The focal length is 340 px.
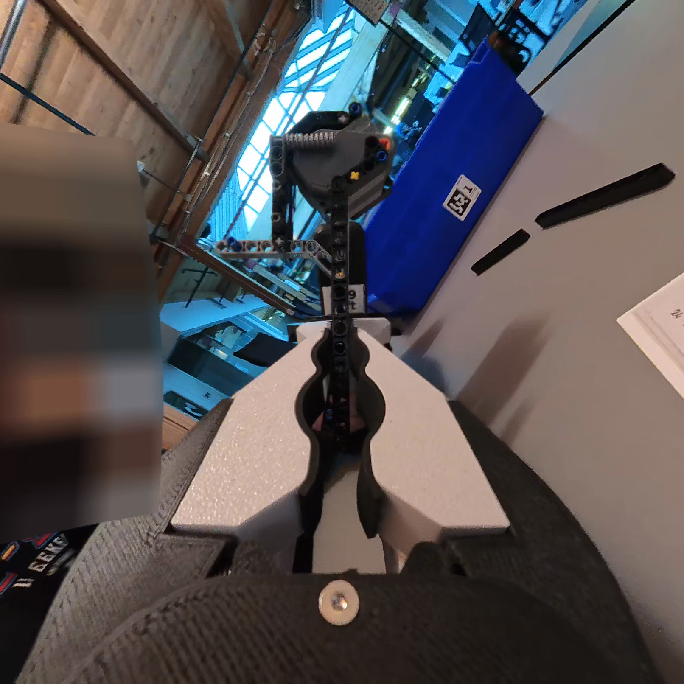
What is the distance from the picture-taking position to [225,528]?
0.061 m

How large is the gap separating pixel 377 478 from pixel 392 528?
1.0 cm

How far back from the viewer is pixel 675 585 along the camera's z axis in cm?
7.8

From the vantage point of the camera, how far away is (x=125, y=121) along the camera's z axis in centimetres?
361.6

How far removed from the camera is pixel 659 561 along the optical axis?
3.26 inches

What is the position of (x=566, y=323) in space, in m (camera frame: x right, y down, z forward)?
(0.109, -0.008, 0.168)

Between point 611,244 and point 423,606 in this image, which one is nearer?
point 423,606

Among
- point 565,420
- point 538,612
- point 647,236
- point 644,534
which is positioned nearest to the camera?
point 538,612

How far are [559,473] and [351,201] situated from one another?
0.508ft

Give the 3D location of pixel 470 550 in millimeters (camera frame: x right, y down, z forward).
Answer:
(23, 37, 58)

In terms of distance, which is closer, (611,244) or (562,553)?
(562,553)

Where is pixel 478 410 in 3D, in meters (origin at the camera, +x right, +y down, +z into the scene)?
(0.076, 0.040, 0.188)

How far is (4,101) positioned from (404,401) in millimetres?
3850

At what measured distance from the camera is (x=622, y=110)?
0.247 meters

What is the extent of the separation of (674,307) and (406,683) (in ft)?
0.481

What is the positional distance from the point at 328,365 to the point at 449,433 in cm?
5.7

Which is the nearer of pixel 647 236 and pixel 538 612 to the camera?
pixel 538 612

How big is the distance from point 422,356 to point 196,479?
26.1 cm

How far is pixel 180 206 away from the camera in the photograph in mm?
4979

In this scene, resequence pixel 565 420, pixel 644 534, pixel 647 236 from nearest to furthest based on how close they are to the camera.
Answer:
pixel 644 534
pixel 565 420
pixel 647 236

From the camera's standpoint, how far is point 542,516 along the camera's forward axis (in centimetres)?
6.3

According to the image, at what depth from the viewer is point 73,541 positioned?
0.260m

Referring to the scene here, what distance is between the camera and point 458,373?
0.232 metres
